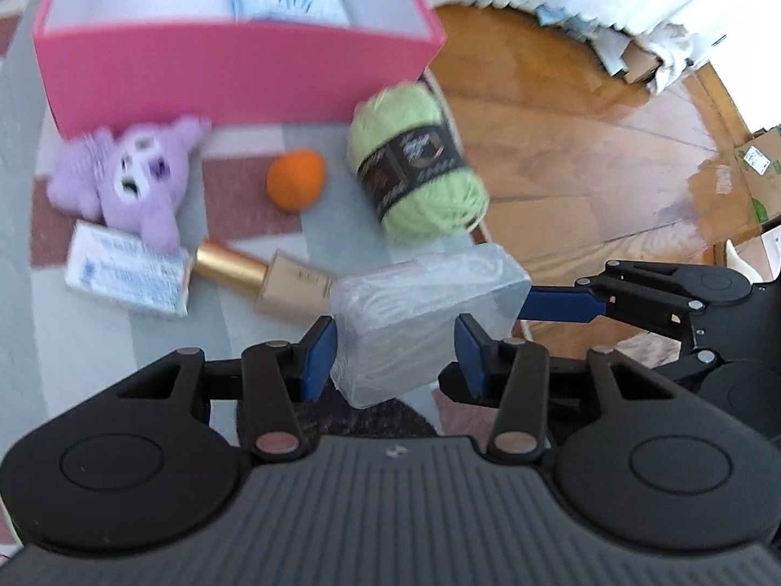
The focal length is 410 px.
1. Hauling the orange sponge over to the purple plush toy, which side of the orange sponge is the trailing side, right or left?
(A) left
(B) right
B
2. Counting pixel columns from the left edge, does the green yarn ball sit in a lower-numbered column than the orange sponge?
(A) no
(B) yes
A
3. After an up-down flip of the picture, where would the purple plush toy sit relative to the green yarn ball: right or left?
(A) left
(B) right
A
